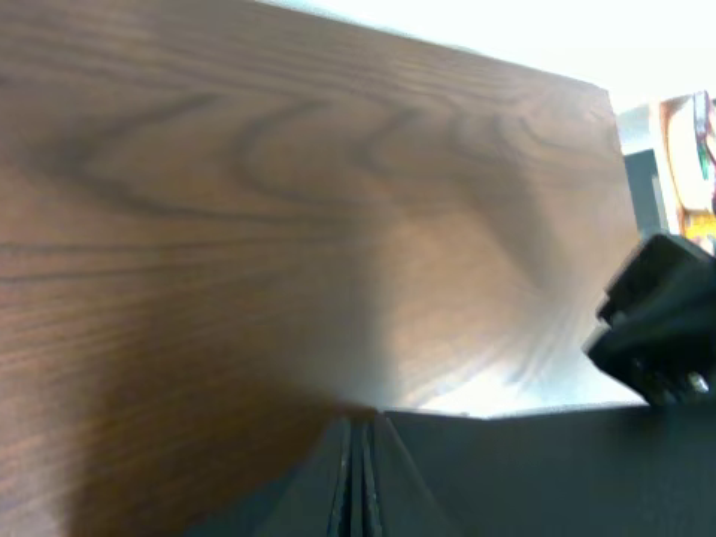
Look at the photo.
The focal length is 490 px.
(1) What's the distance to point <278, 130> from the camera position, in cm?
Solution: Maybe 31.7cm.
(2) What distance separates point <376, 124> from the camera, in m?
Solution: I'd say 0.391m.
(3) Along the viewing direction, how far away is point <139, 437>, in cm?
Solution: 23.3cm, roughly.
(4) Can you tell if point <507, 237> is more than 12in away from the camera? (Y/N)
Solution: Y
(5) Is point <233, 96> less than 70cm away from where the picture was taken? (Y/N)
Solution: Y
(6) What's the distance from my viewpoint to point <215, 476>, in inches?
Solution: Maybe 10.1in.
